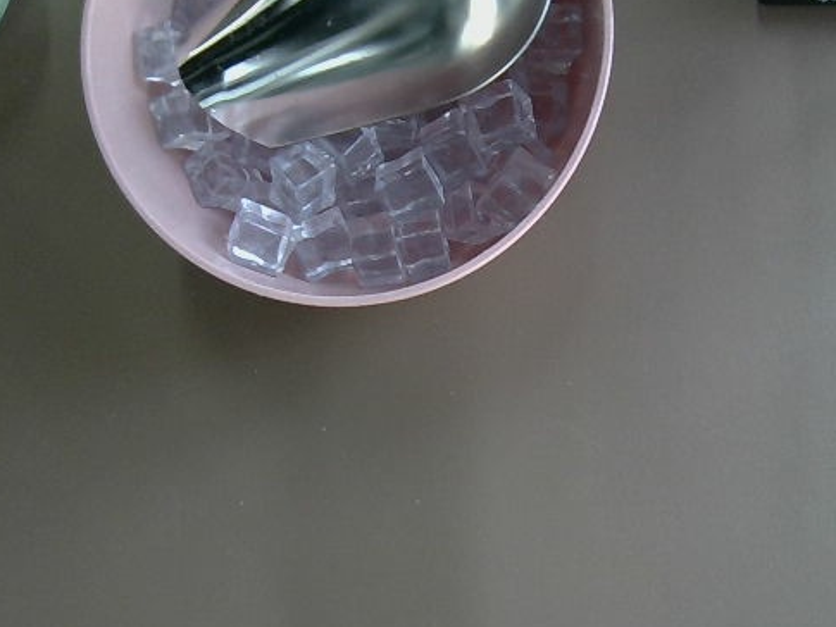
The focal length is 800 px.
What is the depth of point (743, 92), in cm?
39.4
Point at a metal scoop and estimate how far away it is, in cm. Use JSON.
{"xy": [369, 42], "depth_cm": 30.6}
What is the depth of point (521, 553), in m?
0.39
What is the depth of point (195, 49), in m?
0.32
